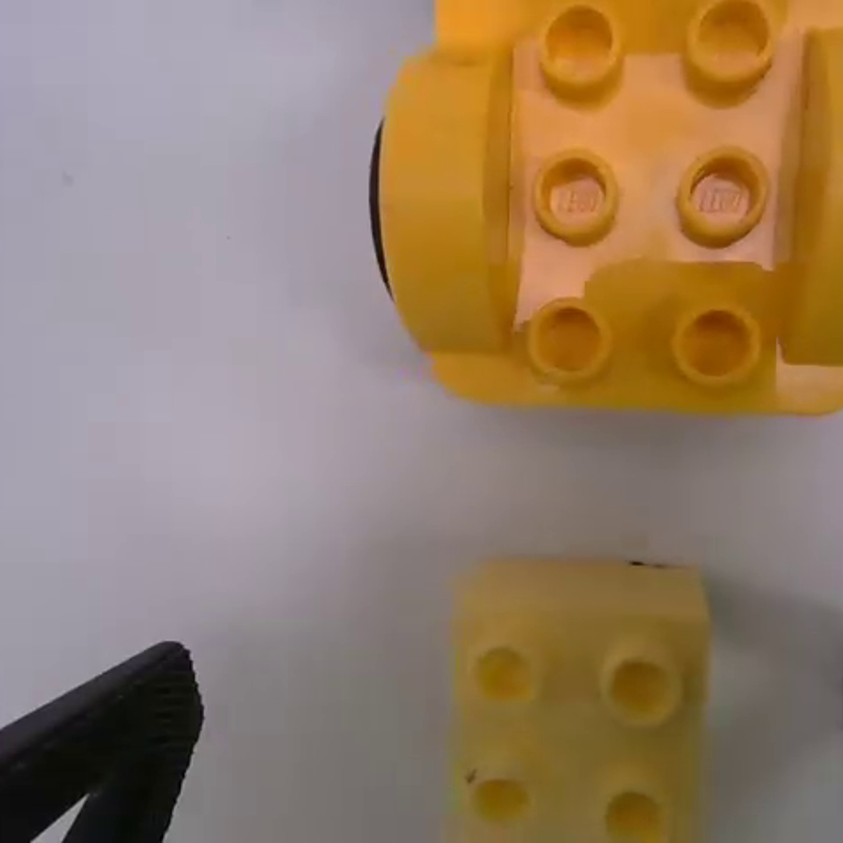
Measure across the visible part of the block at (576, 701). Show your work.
Real size: about 3.1 cm
Endpoints: (453, 699), (704, 705)
Apparent size = sqrt((704 - 453)^2 + (705 - 699)^2) = 251 px
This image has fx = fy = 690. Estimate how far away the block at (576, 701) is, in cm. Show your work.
Distance from the camera = focal length * real size / apparent size = 690 * 3.1 / 251 = 8.5 cm
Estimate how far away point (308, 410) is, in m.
0.108
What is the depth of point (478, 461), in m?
0.105
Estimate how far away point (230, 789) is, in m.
0.118
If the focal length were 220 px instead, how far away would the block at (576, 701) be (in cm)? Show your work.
Distance from the camera = focal length * real size / apparent size = 220 * 3.1 / 251 = 2.7 cm
